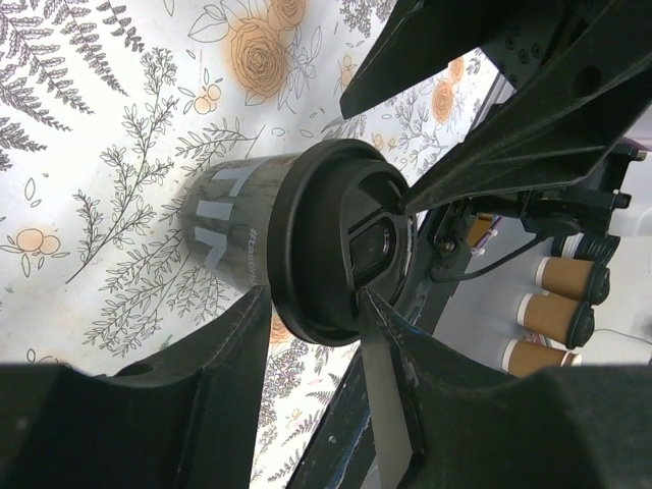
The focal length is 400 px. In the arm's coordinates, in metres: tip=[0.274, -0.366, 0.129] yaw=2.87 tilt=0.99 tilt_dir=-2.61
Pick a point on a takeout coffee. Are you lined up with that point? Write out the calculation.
Takeout coffee: pixel (305, 245)
Spot straight below the gripper: (314, 296)
Offset right in the picture ≈ -0.001 m
Offset up in the picture ≈ 0.018 m
Picture right, in the arm's axes = (cos(yaw), sin(yaw)) = (cos(2.87), sin(2.87)) = (-0.963, 0.268)
Picture up, in the arm's axes = (-sin(yaw), cos(yaw)) = (-0.268, -0.963)
Move = offset right × picture right + offset up × picture up = -0.001 × (-0.963, 0.268) + 0.018 × (-0.268, -0.963) = (-0.004, -0.018) m
Target = tip + move = (0.274, -0.366) + (-0.004, -0.018) = (0.270, -0.384) m
Distance to move = √((-0.004)² + (-0.018)²) = 0.018 m
Lined up (within 0.02 m)? 0.018 < 0.02, so yes
